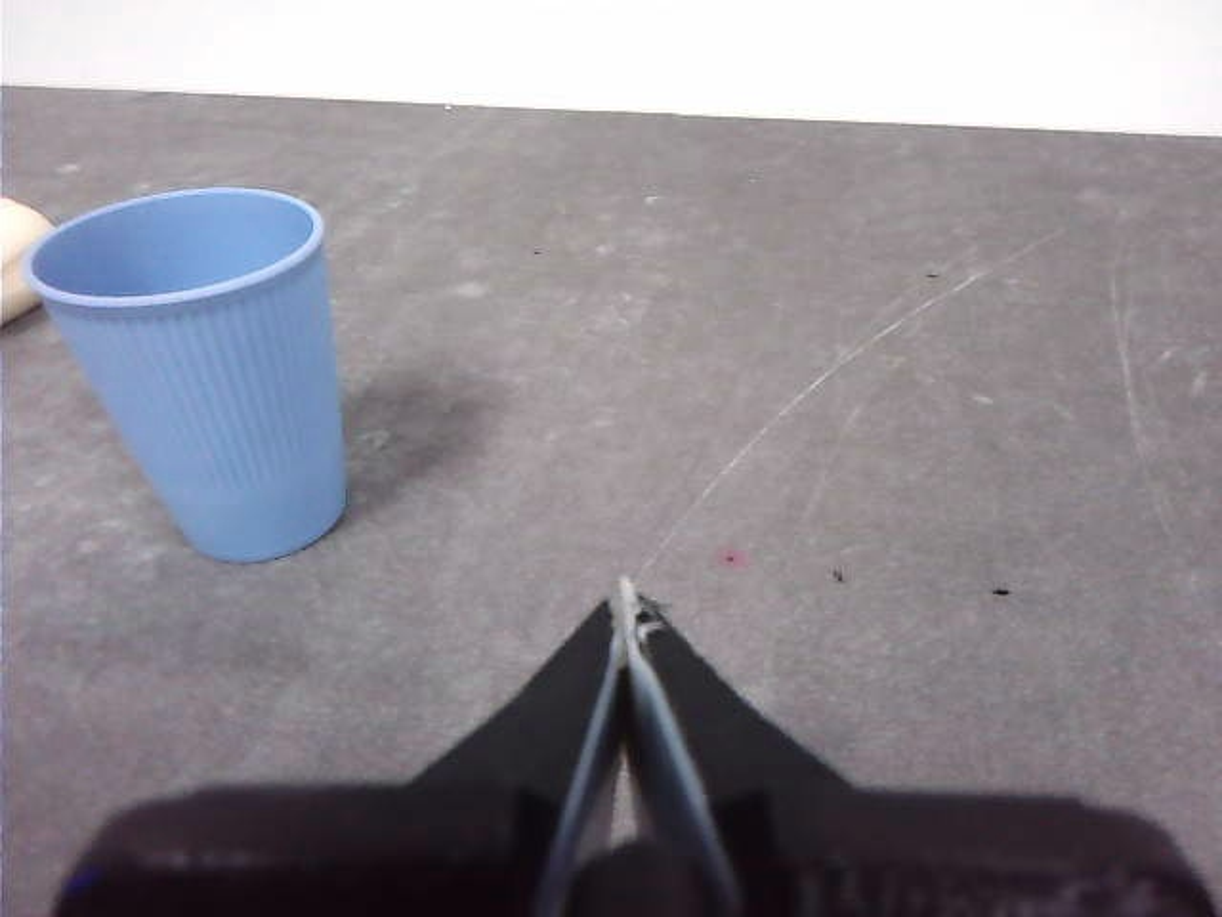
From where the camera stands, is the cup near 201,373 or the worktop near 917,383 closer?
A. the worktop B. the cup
B
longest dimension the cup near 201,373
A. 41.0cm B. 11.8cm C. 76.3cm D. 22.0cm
B
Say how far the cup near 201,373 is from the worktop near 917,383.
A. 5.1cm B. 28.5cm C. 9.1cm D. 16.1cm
B
